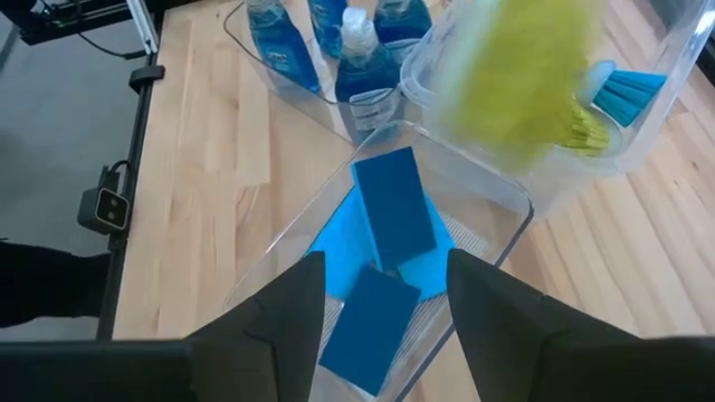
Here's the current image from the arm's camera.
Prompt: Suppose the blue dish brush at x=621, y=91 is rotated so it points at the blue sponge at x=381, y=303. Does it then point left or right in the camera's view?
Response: Left.

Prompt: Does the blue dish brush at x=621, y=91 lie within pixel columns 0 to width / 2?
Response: No.

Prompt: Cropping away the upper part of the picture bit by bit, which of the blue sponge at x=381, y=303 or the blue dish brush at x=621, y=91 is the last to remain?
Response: The blue sponge.

